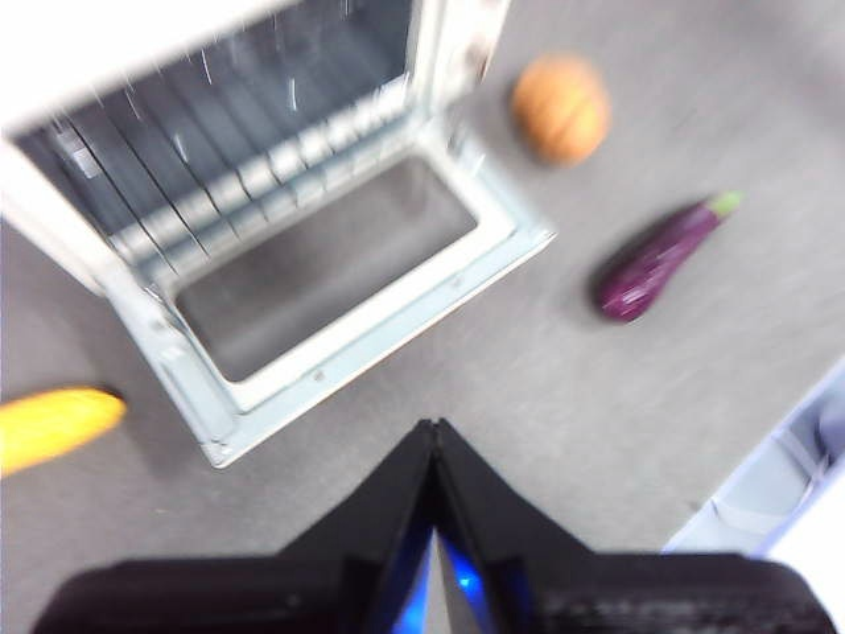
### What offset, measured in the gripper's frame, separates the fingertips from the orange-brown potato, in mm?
103 mm right / 59 mm up / 409 mm forward

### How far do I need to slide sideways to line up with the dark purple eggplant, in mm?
181 mm right

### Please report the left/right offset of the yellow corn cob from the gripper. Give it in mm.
248 mm left

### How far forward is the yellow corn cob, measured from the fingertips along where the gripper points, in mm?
around 239 mm

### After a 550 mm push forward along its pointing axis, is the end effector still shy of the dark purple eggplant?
no

